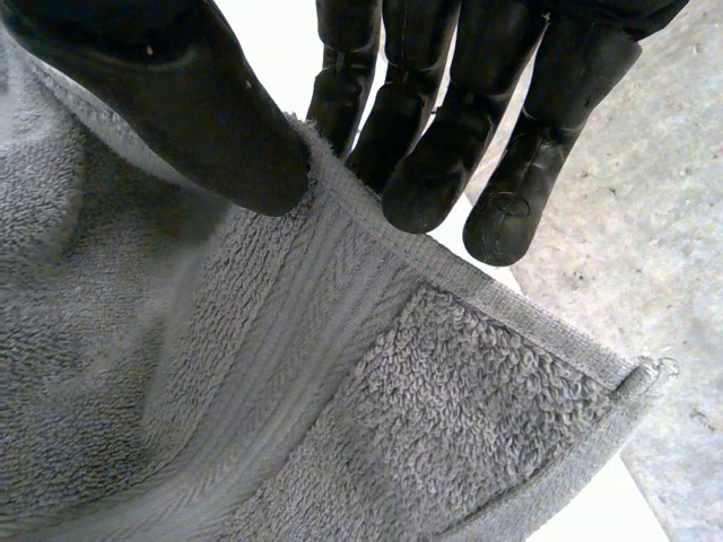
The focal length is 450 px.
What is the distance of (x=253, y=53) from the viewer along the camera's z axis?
52.1 centimetres

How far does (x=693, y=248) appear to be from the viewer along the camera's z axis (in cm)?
51.0

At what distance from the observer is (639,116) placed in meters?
0.535

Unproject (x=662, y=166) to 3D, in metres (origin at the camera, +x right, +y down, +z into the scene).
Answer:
(0.362, -0.120, 0.523)

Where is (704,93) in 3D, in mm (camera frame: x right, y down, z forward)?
(389, -195, 495)

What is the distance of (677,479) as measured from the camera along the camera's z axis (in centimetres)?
53.3

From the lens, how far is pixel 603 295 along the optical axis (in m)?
0.573

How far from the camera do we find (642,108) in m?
0.533

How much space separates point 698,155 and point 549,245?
0.193 m

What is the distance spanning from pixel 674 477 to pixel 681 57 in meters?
0.497

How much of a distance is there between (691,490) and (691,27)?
21.16 inches

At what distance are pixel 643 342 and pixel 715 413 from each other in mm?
102

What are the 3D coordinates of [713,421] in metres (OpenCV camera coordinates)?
(0.410, 0.178, 0.508)

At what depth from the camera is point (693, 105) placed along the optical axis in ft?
1.646

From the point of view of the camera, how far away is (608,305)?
1.872 feet

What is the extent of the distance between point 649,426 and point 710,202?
279 millimetres

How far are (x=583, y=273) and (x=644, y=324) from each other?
93 millimetres

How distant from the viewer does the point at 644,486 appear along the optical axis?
0.555 meters
